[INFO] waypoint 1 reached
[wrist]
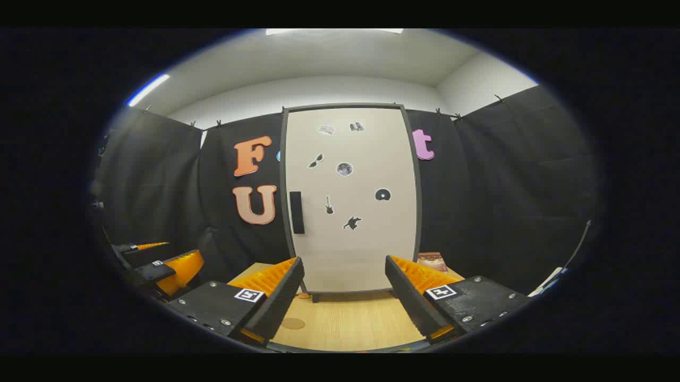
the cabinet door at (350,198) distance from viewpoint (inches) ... 14
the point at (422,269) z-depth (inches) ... 4
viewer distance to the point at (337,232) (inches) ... 14
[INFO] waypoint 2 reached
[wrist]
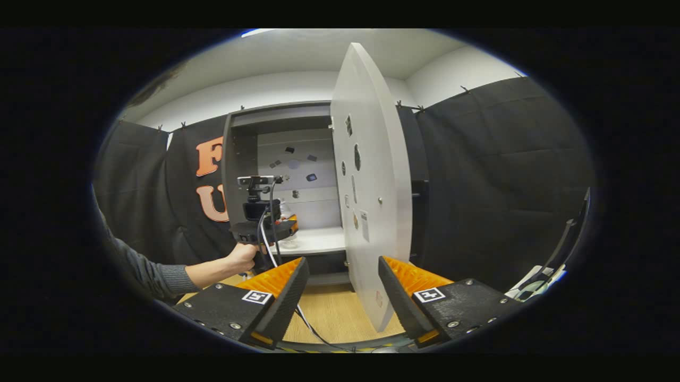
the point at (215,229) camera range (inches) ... 33
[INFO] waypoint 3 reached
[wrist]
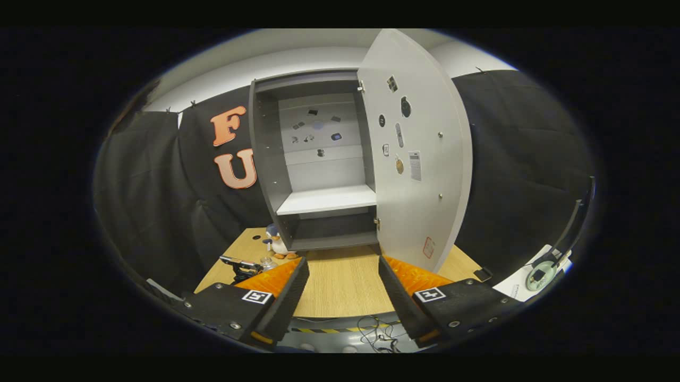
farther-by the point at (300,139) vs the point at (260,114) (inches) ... 13
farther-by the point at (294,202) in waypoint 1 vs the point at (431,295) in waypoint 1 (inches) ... 11
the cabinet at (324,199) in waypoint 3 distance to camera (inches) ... 26
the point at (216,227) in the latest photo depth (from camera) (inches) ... 37
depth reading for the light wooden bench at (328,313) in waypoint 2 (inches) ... 18
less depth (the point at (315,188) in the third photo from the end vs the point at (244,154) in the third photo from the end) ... point at (315,188) in the third photo from the end
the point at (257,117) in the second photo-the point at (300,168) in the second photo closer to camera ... point at (257,117) in the second photo
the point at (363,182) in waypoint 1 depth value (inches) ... 14
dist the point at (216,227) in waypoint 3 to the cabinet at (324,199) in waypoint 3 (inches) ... 38
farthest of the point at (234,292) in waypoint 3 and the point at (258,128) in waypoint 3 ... point at (258,128) in waypoint 3
